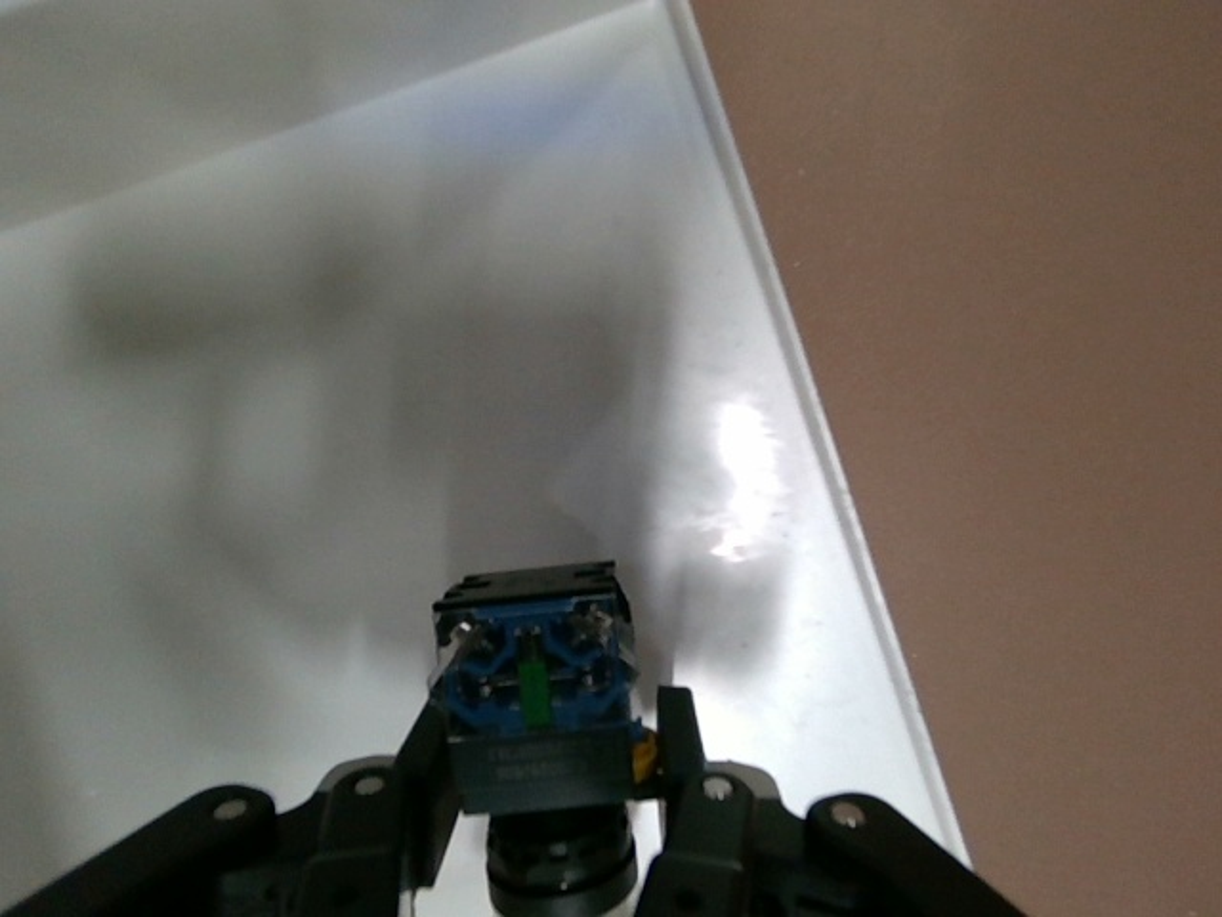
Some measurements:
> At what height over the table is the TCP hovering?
~1.5 cm
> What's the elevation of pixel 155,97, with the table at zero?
~2.7 cm
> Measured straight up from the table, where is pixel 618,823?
~4.1 cm
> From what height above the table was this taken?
~17.4 cm
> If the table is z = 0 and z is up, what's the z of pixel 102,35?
~4.8 cm
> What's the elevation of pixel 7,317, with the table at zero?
~0.0 cm
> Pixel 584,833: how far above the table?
~4.6 cm
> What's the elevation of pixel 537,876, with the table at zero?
~4.8 cm
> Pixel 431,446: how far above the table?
~0.0 cm
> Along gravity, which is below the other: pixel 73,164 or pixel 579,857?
pixel 73,164
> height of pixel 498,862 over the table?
~4.3 cm
